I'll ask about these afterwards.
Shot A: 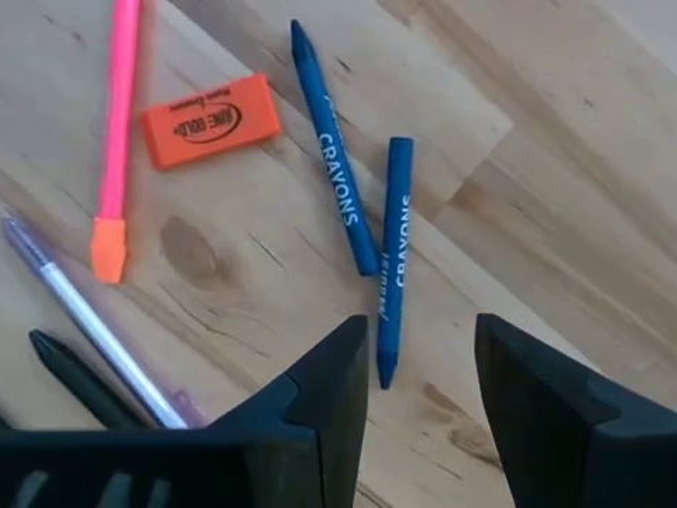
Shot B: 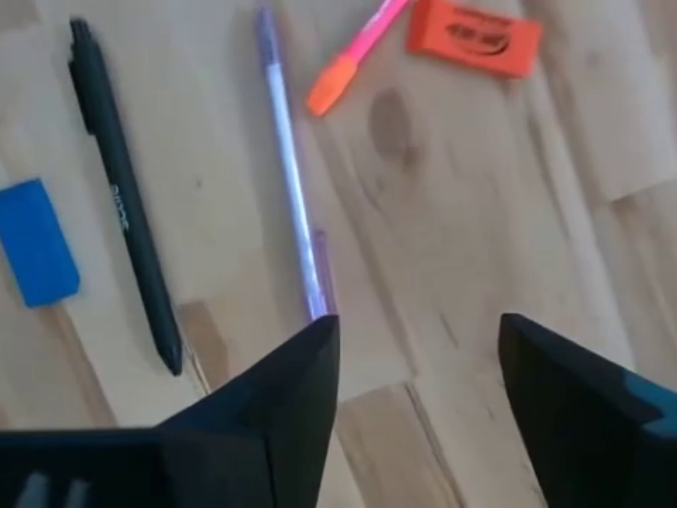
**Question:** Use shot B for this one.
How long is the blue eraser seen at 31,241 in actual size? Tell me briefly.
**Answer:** Estimated 0.050 metres.

